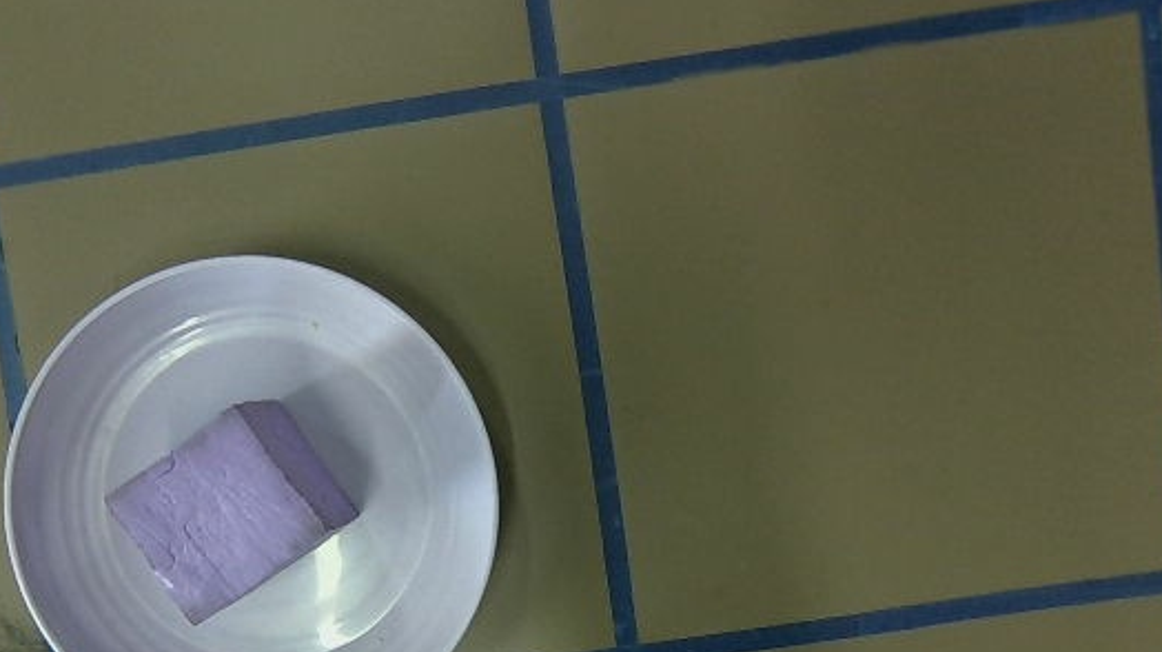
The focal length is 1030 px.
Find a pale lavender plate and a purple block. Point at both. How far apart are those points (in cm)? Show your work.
Pale lavender plate: at (400, 398), depth ≈ 42.3 cm
Purple block: at (227, 508), depth ≈ 39.2 cm
Gap in the image plane ≈ 7.7 cm
Depth gap = 42.3 − 39.2 = 3.1 cm
Total distance = √(gap in the image plane² + depth gap²) = √(7.7² + 3.1²) = 8.3 cm
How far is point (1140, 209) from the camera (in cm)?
41.5
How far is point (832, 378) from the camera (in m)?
0.423
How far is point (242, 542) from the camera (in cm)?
39.3
